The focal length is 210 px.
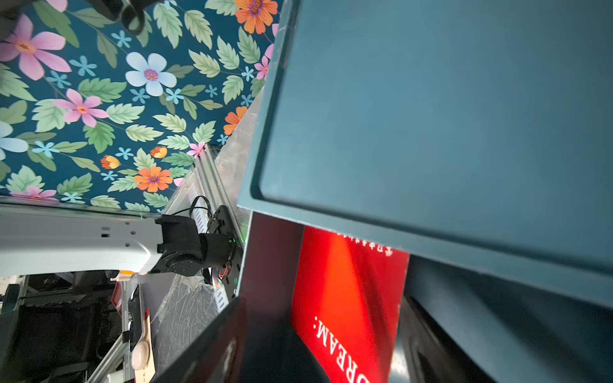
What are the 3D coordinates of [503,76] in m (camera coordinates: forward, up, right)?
(0.072, 0.035, 0.064)

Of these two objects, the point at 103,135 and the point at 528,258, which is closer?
the point at 528,258

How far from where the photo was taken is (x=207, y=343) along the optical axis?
74 mm

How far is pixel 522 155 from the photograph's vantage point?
65 mm

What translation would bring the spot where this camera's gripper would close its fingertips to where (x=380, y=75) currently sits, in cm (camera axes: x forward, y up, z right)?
(0.2, 9.8, 3.1)

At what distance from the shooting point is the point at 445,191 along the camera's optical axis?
0.244ft

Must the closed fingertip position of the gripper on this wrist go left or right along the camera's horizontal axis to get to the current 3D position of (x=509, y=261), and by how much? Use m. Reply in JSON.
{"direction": "right", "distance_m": 0.055}

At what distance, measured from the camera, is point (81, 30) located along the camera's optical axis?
0.400 m

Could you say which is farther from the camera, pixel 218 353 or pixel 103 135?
pixel 103 135

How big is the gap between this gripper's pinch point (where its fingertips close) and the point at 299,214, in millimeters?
41

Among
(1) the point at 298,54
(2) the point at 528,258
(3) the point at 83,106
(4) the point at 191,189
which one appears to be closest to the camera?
(2) the point at 528,258

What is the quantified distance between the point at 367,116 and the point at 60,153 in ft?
2.390

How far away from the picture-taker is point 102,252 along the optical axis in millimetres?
292

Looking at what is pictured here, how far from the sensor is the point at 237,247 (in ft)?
1.507

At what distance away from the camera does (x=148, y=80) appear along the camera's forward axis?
495mm

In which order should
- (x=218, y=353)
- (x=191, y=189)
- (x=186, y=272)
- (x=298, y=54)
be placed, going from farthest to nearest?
(x=191, y=189), (x=186, y=272), (x=298, y=54), (x=218, y=353)

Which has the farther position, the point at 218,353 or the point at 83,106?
the point at 83,106

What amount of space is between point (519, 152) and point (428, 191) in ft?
0.088

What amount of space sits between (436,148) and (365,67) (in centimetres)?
5.1

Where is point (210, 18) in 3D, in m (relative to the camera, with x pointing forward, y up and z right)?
(0.472, 0.349, -0.222)

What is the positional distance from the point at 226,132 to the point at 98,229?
1.379ft

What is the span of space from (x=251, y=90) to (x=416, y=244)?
645 mm

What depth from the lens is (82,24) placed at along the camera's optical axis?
0.396 metres

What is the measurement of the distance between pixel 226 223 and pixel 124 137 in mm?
345

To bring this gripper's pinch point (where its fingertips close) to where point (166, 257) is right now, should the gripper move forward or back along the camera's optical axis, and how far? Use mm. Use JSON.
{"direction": "forward", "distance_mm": 252}

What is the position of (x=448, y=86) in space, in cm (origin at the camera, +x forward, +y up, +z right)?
(8.1, 3.6, 5.2)

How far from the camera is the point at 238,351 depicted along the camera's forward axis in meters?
0.096
